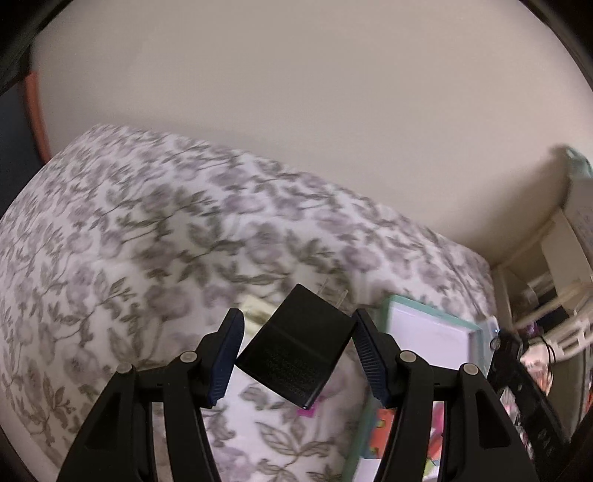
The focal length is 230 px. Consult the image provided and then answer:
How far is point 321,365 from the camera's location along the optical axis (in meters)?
0.09

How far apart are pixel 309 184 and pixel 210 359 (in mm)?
391

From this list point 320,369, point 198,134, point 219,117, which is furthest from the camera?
point 198,134

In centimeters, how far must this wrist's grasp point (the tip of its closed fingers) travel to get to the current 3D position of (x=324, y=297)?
17.6

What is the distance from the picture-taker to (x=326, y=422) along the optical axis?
212 mm

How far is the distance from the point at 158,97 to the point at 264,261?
489 millimetres

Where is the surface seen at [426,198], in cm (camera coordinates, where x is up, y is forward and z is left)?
(12.0, 41.7, -27.7)

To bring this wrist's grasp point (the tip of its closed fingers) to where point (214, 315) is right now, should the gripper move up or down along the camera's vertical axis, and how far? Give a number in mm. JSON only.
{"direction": "down", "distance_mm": 38}

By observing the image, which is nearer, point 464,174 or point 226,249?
point 226,249

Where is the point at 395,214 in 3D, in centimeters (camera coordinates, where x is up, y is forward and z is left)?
(8.5, 43.9, -20.9)

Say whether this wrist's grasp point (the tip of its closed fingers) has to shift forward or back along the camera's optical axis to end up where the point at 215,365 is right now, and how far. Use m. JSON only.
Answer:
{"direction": "back", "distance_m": 0.058}

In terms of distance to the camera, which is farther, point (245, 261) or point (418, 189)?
point (418, 189)

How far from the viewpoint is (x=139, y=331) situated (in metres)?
0.22

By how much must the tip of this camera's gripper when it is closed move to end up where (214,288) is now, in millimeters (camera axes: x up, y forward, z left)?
(-8, 142, 102)

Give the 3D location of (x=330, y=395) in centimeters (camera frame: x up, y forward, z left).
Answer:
(-16.7, 23.1, -4.2)

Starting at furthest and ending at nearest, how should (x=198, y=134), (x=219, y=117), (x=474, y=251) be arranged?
1. (x=474, y=251)
2. (x=198, y=134)
3. (x=219, y=117)

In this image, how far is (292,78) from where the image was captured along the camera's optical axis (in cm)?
31.6

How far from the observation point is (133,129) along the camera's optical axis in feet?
1.41

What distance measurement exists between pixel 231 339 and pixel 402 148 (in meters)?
0.43

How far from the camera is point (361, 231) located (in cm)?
38.5

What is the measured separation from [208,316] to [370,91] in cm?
42.5

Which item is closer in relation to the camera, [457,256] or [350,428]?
[350,428]

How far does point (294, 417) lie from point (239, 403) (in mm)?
64

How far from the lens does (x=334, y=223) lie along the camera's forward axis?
37.9cm

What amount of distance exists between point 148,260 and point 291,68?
390 millimetres

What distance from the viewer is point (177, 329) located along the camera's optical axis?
0.764 ft

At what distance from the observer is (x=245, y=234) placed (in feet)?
1.07
